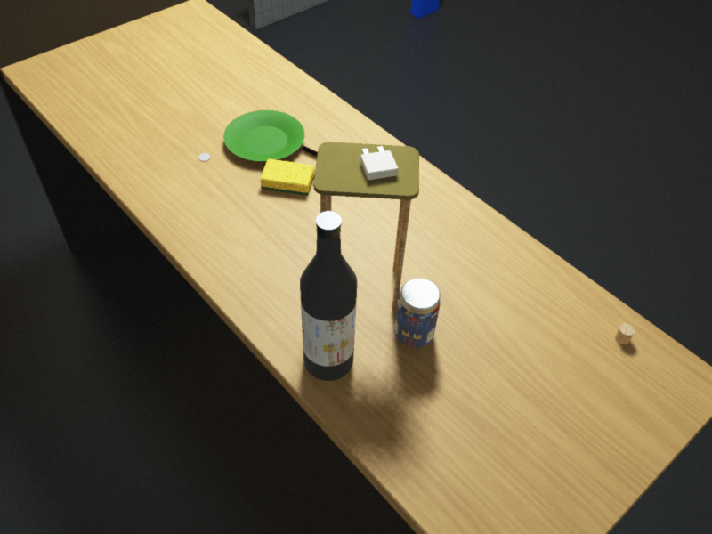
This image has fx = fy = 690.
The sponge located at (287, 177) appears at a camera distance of 127.2 cm.
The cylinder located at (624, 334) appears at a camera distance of 106.4 cm.
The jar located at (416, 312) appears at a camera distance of 99.6 cm.
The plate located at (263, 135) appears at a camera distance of 138.5 cm.
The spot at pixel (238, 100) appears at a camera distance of 146.7 cm.
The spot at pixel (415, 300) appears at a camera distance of 99.7 cm.
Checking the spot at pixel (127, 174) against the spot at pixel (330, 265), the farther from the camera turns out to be the spot at pixel (127, 174).
